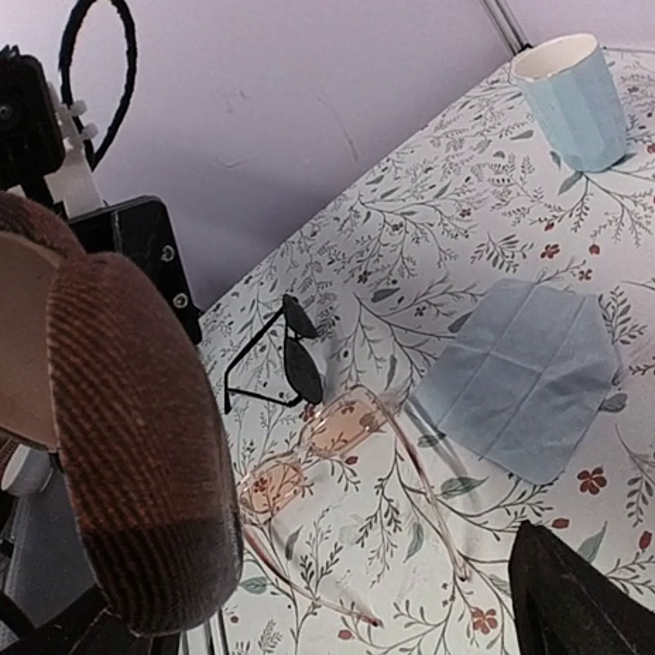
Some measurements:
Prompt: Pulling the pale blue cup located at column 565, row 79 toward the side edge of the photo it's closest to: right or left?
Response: Right.

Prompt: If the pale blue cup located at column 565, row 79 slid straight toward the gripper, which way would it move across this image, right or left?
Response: Left.

